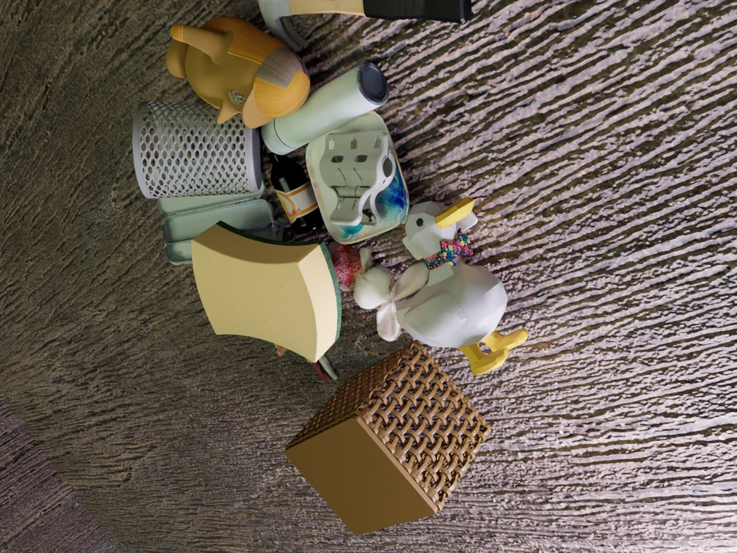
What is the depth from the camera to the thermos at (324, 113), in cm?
108.0
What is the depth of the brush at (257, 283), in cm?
119.3
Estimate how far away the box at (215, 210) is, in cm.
127.1
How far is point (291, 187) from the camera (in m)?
1.17
